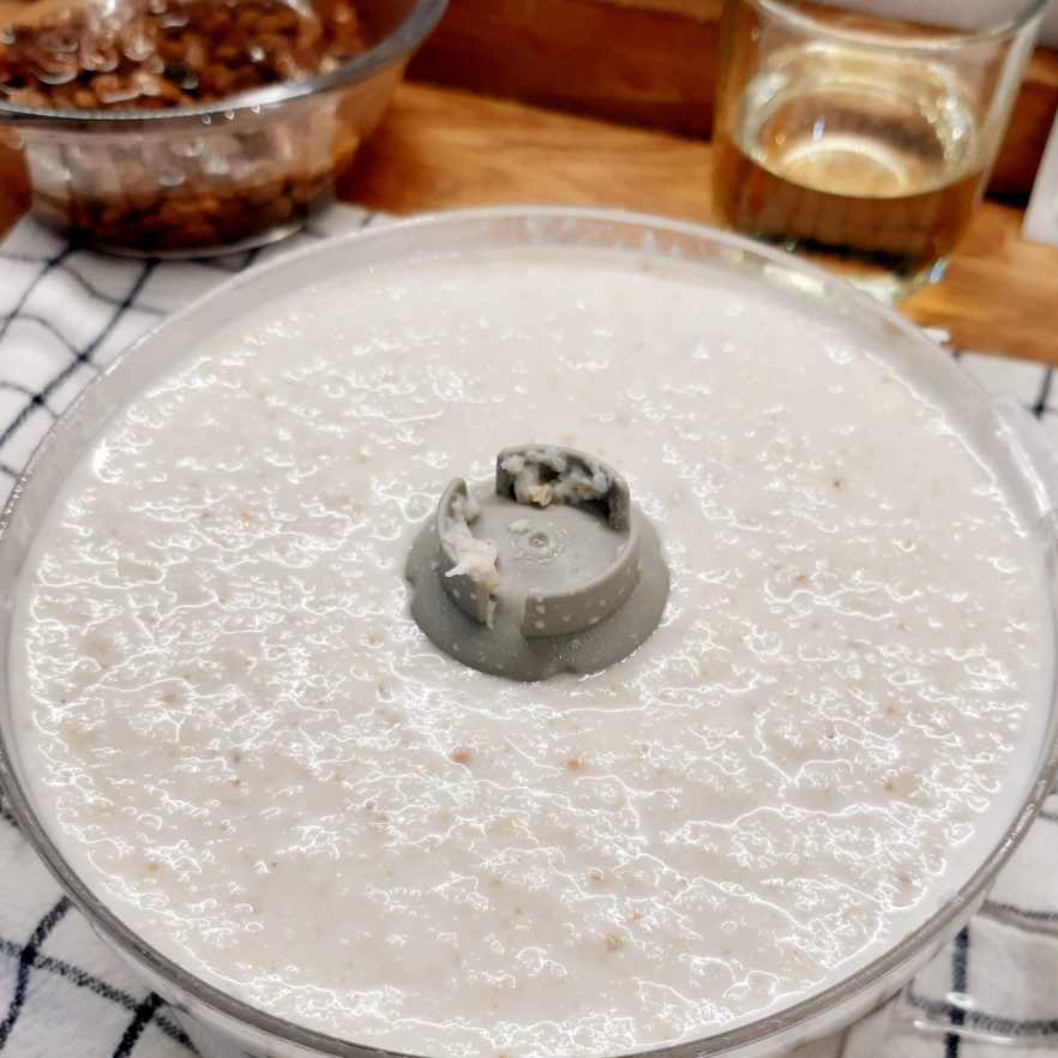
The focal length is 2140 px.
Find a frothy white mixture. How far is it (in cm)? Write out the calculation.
Pixel: (557, 786)
Edges: (18, 675), (1043, 654)
Apparent span = √((1043 - 18)² + (675 - 654)²) = 1025 px
Real span ≈ 17.8 cm
Depth = focal length × real span / apparent span = 2140 × 17.8 / 1025 = 37.2 cm
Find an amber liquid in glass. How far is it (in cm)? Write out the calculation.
Pixel: (851, 163)
Edges: (720, 124), (973, 208)
Apparent span = √((973 - 720)² + (208 - 124)²) = 267 px
Real span ≈ 6.7 cm
Depth = focal length × real span / apparent span = 2140 × 6.7 / 267 = 53.7 cm
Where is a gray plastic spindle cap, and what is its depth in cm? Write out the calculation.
Pixel: (539, 569)
Edges: (413, 583), (661, 554)
Apparent span = √((661 - 413)² + (583 - 554)²) = 250 px
Real span ≈ 4.3 cm
Depth = focal length × real span / apparent span = 2140 × 4.3 / 250 = 36.8 cm
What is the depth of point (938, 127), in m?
0.534
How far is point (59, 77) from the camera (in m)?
0.534
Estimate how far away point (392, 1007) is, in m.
0.333
